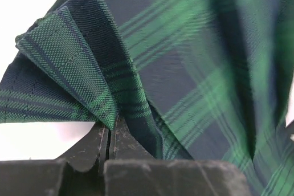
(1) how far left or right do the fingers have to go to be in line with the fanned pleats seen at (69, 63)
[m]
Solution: Maybe 0.020 m to the left.
